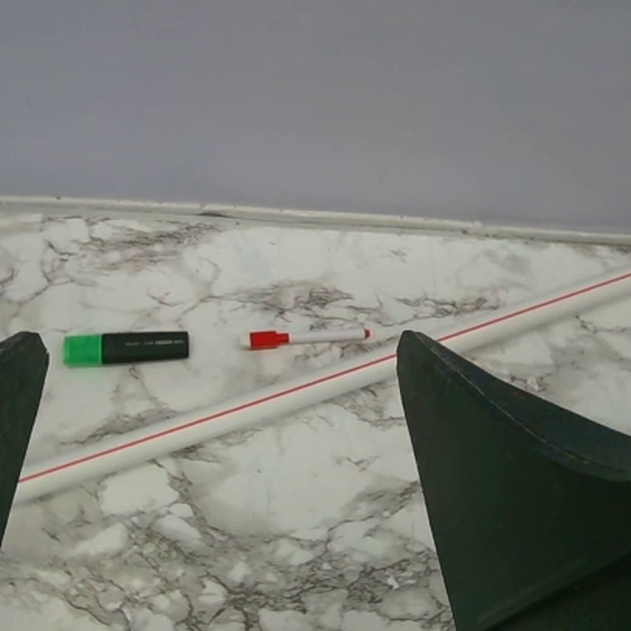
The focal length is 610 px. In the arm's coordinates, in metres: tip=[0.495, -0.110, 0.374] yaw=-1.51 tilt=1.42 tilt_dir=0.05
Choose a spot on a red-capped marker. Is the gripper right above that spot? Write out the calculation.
Red-capped marker: pixel (259, 340)
Going straight down, the gripper lands at: (223, 540)
Error right in the image ≈ 0.029 m
Error up in the image ≈ 0.157 m
Image right, in the arm's axes = (cos(yaw), sin(yaw)) = (cos(-1.51), sin(-1.51)) = (0.061, -0.998)
Image up, in the arm's axes = (-sin(yaw), cos(yaw)) = (0.998, 0.061)
Move = error right × image right + error up × image up = 0.029 × (0.061, -0.998) + 0.157 × (0.998, 0.061) = (0.158, -0.019) m
Target = tip + move = (0.495, -0.110) + (0.158, -0.019) = (0.653, -0.129) m
Distance to move = √(0.158² + (-0.019)²) = 0.159 m
Lined up (within 0.02 m)? 0.159 ≥ 0.02, so no
